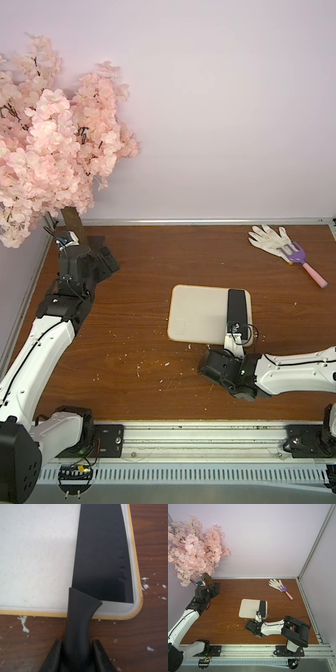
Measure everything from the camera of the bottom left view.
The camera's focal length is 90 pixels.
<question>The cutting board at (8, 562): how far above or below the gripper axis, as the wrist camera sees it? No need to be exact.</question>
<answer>61 mm up</answer>
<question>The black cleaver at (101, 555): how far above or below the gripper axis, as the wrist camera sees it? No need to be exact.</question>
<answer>69 mm up</answer>
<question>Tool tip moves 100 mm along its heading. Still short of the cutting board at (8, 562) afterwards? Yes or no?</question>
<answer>no</answer>
